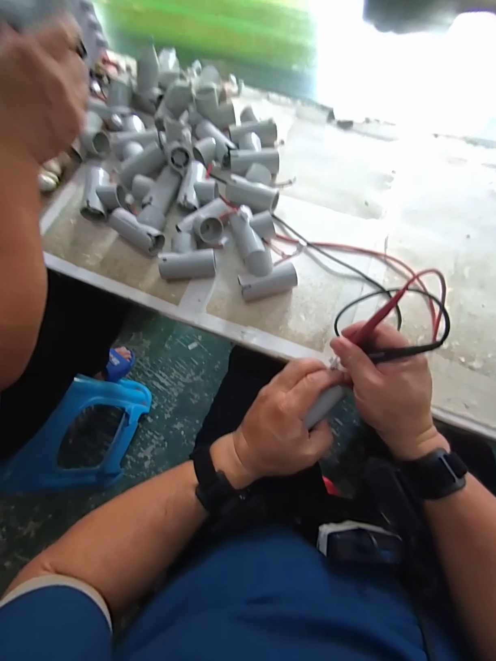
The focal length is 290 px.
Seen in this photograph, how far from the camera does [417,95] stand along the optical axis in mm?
562

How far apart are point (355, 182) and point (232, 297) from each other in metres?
0.275

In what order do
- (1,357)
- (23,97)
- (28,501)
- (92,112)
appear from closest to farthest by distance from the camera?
1. (23,97)
2. (1,357)
3. (92,112)
4. (28,501)

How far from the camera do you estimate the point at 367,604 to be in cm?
24.6

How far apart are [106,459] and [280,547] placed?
800mm

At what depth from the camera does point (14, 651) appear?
7.86 inches

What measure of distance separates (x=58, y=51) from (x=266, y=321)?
347mm

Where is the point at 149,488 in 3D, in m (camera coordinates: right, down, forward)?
(-0.108, 0.174, 0.323)

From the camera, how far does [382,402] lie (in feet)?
0.933

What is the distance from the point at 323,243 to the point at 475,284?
0.210m

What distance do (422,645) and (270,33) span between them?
0.929m

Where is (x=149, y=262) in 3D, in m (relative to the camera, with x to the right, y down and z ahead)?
(-0.144, -0.100, 0.430)

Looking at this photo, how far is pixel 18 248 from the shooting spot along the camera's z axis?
11.81 inches

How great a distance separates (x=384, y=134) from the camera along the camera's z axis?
489 millimetres

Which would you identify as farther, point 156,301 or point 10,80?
point 156,301

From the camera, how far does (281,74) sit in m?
0.567

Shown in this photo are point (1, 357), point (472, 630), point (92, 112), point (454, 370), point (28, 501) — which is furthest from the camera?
point (28, 501)

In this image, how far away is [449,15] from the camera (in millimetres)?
632

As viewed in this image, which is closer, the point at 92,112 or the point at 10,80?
the point at 10,80

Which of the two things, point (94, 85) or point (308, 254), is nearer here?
point (308, 254)

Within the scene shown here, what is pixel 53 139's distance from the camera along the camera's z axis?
303mm

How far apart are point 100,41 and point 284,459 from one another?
71.3 centimetres

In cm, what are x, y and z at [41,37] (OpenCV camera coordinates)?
(-18.8, -26.6, 26.7)
